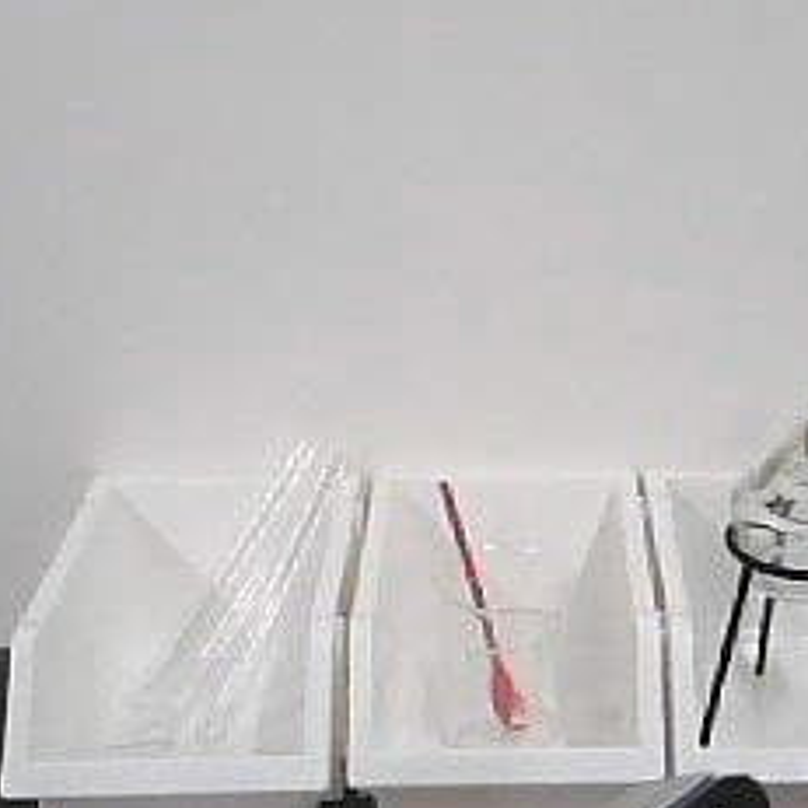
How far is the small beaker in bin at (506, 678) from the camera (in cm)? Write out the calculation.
Physical span ~ 7.0 cm
Edge pixels: (445, 678), (568, 678)
Apparent span = 568 - 445 = 123 px
Focal length ~ 1720 px
Distance from the camera = focal length * physical span / apparent span = 1720 * 7.0 / 123 = 97.9 cm
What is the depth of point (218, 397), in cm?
98.7
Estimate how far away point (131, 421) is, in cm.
99.1
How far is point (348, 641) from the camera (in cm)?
84.9
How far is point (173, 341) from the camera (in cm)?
97.1
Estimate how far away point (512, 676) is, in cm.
96.6
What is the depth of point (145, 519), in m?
1.000
